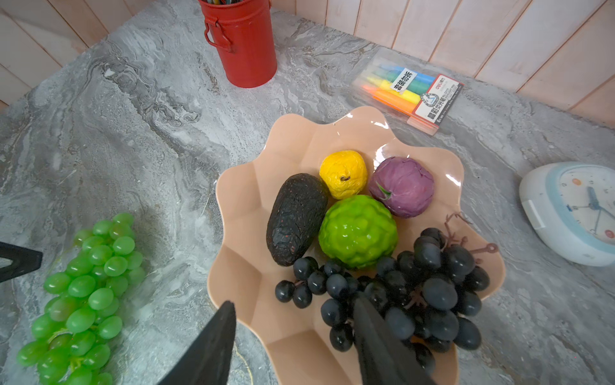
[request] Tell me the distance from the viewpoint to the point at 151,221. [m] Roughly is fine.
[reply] Approximately 0.28 m.
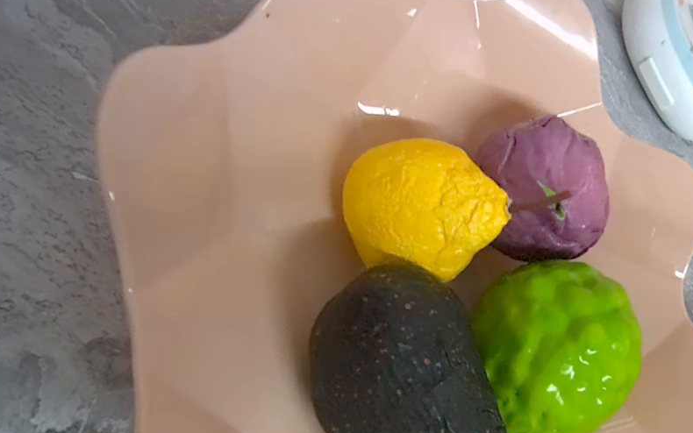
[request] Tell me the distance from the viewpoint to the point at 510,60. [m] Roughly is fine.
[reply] Approximately 0.26 m.
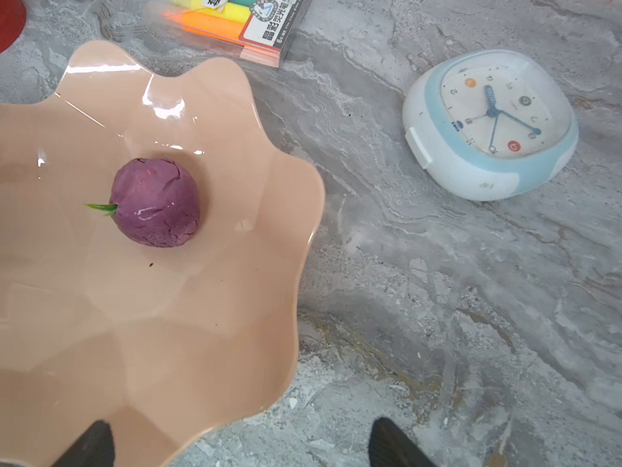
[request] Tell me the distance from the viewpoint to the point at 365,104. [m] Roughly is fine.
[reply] Approximately 0.29 m.
